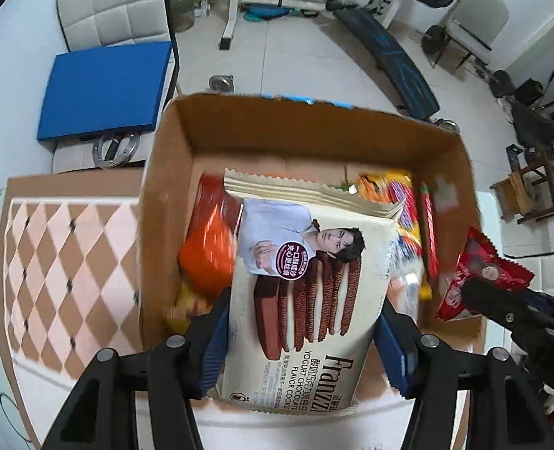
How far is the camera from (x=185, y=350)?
7.2 cm

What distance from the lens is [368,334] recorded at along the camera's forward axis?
89mm

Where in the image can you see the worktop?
(56, 256)

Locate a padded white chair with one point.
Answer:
[115, 6]

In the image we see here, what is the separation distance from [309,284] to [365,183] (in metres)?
0.236

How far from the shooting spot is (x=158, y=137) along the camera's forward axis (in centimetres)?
20.9

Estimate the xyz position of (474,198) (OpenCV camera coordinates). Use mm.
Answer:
(223, -30, 228)

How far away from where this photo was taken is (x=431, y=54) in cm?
141.9

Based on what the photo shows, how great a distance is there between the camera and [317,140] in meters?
0.293

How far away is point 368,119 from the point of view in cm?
24.4

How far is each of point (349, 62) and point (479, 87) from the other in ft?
4.537

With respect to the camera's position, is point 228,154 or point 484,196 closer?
point 228,154

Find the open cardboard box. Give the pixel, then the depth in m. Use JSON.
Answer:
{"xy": [299, 127], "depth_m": 0.268}

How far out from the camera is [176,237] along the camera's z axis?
27.0 centimetres

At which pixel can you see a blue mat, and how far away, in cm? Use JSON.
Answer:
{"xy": [103, 93], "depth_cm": 53.9}

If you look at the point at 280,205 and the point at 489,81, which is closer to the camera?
the point at 280,205

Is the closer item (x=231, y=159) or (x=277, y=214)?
(x=277, y=214)

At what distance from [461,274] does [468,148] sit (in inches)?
68.37

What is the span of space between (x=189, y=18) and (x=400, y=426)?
2.055 m

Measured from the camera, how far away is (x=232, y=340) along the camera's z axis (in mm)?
91

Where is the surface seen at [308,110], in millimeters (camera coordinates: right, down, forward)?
(30, -114, 237)
